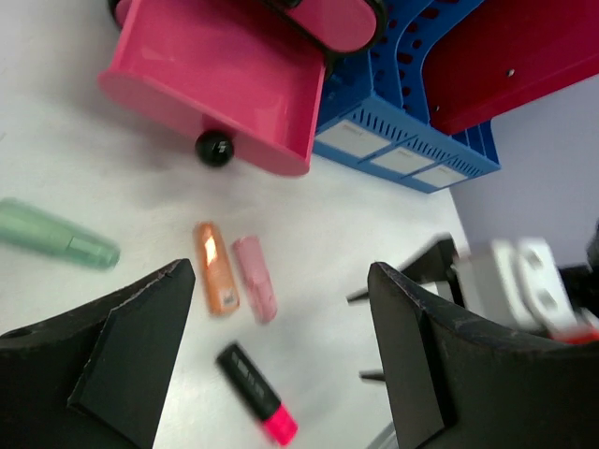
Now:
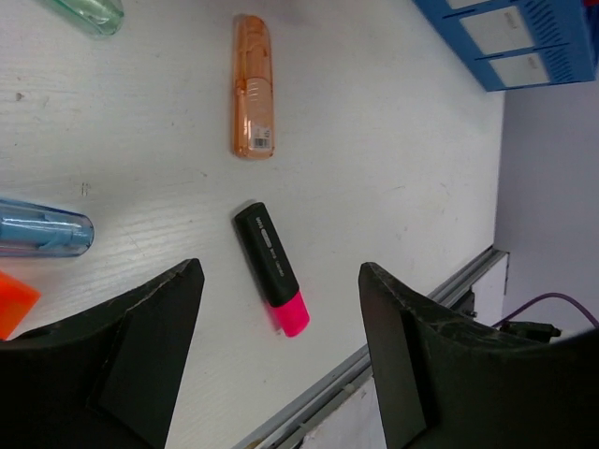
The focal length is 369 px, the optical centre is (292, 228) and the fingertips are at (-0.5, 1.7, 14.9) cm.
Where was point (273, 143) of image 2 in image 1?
[238, 297]
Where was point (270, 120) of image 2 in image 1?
[231, 282]
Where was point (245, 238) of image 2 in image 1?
[228, 373]
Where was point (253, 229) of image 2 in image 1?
[232, 364]
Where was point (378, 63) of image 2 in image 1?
[312, 211]
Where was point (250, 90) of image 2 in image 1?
[212, 268]
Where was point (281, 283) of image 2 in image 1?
[265, 402]
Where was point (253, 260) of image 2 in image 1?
[238, 389]
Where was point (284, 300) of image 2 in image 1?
[270, 414]
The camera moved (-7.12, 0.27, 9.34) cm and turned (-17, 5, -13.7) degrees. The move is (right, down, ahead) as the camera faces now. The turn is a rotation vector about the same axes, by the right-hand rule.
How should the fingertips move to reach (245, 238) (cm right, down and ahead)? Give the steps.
In image 1: (228, 373)
Lens distortion: small
With the camera's turn undone = (228, 373) rotated by (17, -5, 13.7) degrees = (181, 238)
Disparity in x = 181 - 245 = -64 px
Pixels from centre = 181 - 292 = -111 px
Depth = (focal length * move right - pixels from centre * move ahead) / disparity = (369 * (-7.12) - (-111) * 9.34) / (-64) = (-2627.28 - (-1036.74)) / (-64) = -1590.54 / (-64) = 24.9 cm
Right of the camera = (x - centre x) * depth / focal length = (245 - 292) * 24.9 / 369 = -3.2 cm
Down from the camera = (y - centre y) * depth / focal length = (238 - 228) * 24.9 / 369 = 0.7 cm
From the fingertips = (right, down, depth) - fingertips = (-3.2, 0.7, 24.9) - (-0.5, 1.7, 14.9) = (-2.7, -1.0, 10.0) cm
Between the fingers? no
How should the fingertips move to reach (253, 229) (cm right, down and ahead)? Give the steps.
In image 1: (232, 364)
Lens distortion: small
With the camera's turn undone = (232, 364) rotated by (17, -5, 13.7) degrees = (186, 230)
Disparity in x = 186 - 253 = -67 px
Pixels from centre = 186 - 292 = -106 px
Depth = (focal length * move right - pixels from centre * move ahead) / disparity = (369 * (-7.12) - (-106) * 9.34) / (-67) = (-2627.28 - (-990.04)) / (-67) = -1637.24 / (-67) = 24.4 cm
Right of the camera = (x - centre x) * depth / focal length = (253 - 292) * 24.4 / 369 = -2.6 cm
Down from the camera = (y - centre y) * depth / focal length = (229 - 228) * 24.4 / 369 = 0.1 cm
From the fingertips = (right, down, depth) - fingertips = (-2.6, 0.1, 24.4) - (-0.5, 1.7, 14.9) = (-2.1, -1.6, 9.5) cm
Between the fingers? no
